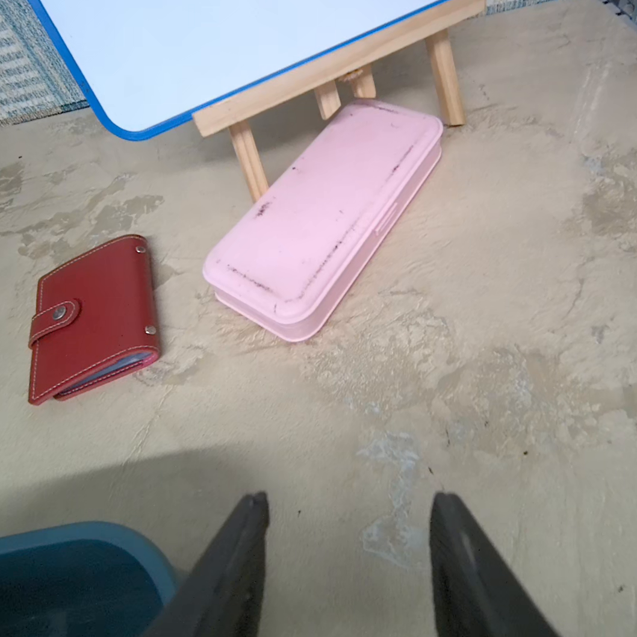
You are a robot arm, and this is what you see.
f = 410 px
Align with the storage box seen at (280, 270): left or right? left
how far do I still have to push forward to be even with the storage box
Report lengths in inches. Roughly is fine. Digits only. 7
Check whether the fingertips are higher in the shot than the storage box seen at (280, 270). no
